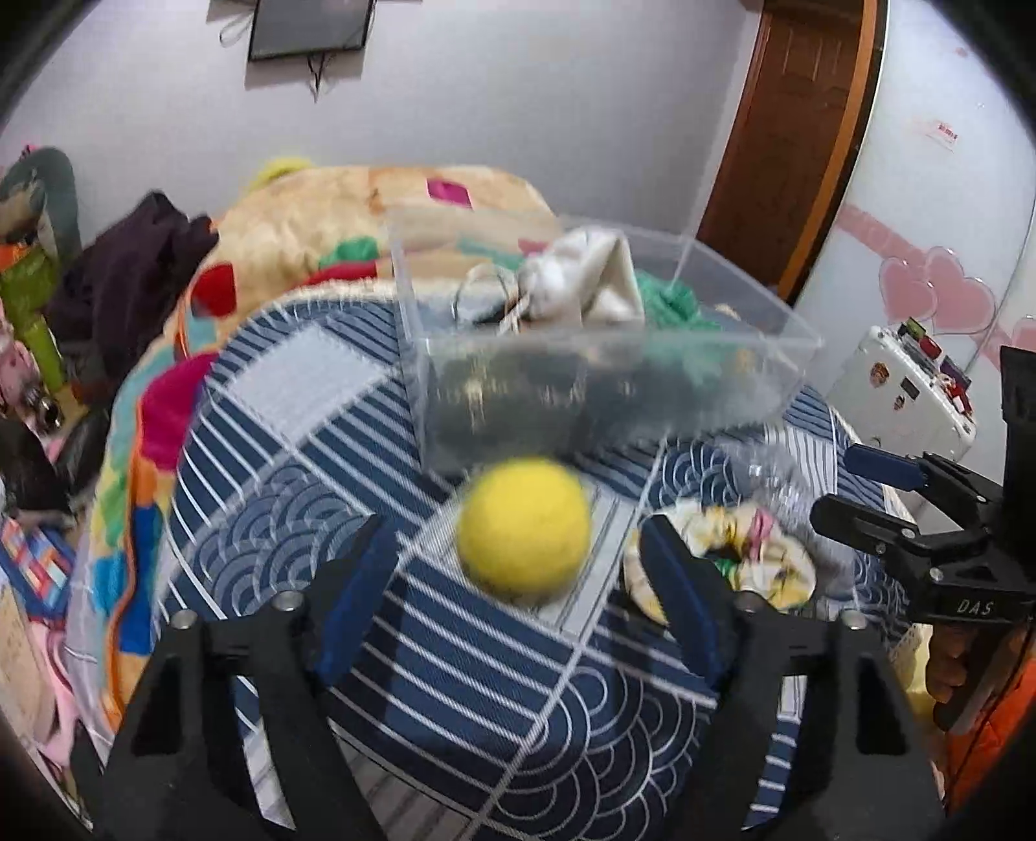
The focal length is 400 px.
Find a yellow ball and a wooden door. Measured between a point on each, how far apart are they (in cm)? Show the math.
Yellow ball: pixel (523, 533), depth ≈ 12.5 cm
Wooden door: pixel (789, 142), depth ≈ 126.2 cm
Difference across the image ≈ 194.2 cm
Depth difference = 126.2 - 12.5 = 113.7 cm
Straight-line distance = √(difference across the image² + depth difference²) = √(194.2² + 113.7²) = 225.0 cm
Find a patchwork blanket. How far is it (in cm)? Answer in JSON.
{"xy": [363, 207], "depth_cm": 57.2}
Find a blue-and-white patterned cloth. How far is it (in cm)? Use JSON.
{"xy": [491, 673], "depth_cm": 11.6}
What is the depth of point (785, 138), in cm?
126.9
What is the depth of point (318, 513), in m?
0.144
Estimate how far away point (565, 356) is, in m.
0.139
